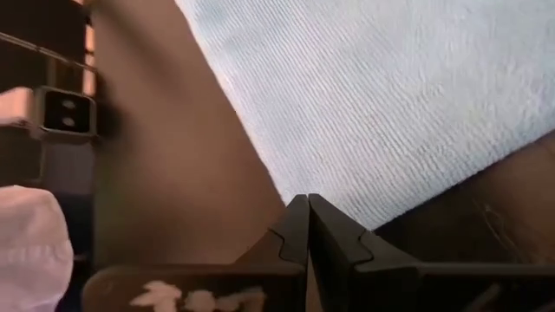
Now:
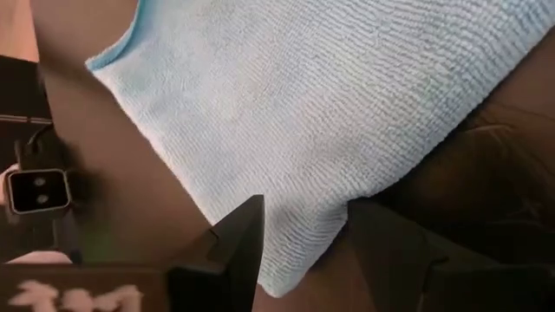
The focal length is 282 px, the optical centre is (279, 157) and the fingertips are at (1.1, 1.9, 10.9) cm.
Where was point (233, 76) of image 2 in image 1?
[320, 29]
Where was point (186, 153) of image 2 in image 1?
[257, 96]
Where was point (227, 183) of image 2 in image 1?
[295, 135]
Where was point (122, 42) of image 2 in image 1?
out of view
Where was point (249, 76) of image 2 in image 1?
[338, 34]
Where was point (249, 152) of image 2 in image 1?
[321, 108]
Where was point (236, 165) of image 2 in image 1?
[306, 118]
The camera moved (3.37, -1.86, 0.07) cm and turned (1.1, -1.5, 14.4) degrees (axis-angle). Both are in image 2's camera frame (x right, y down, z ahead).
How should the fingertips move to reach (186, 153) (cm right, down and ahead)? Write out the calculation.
In image 1: (257, 96)
Lens distortion: small
Corrected for the turn = (257, 96) rotated by (-1.1, 1.5, -14.4) degrees = (251, 108)
Shift in x = 251 - 186 = 65 px
Pixels from centre = 251 - 279 = -28 px
Depth = (focal length * move right - pixels from centre * move ahead) / shift = (282 * 3.37 - (-28) * 0.07) / 65 = (950.34 - (-1.96)) / 65 = 952.3 / 65 = 14.7 cm
Right of the camera = (x - centre x) * depth / focal length = (186 - 279) * 14.7 / 282 = -4.8 cm
Down from the camera = (y - centre y) * depth / focal length = (153 - 157) * 14.7 / 282 = -0.2 cm
From the fingertips = (right, down, depth) - fingertips = (-4.8, -0.2, 14.7) - (1.1, 1.9, 10.9) = (-5.9, -2.1, 3.8) cm
Is that point where the fingertips would close? no
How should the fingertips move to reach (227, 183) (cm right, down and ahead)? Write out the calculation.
In image 1: (295, 135)
Lens distortion: small
Corrected for the turn = (295, 135) rotated by (-1.1, 1.5, -14.4) degrees = (297, 136)
Shift in x = 297 - 227 = 70 px
Pixels from centre = 297 - 279 = 18 px
Depth = (focal length * move right - pixels from centre * move ahead) / shift = (282 * 3.37 - 18 * 0.07) / 70 = (950.34 - 1.26) / 70 = 949.08 / 70 = 13.6 cm
Right of the camera = (x - centre x) * depth / focal length = (227 - 279) * 13.6 / 282 = -2.5 cm
Down from the camera = (y - centre y) * depth / focal length = (183 - 157) * 13.6 / 282 = 1.3 cm
From the fingertips = (right, down, depth) - fingertips = (-2.5, 1.3, 13.6) - (1.1, 1.9, 10.9) = (-3.6, -0.6, 2.7) cm
Is that point where the fingertips would close? no
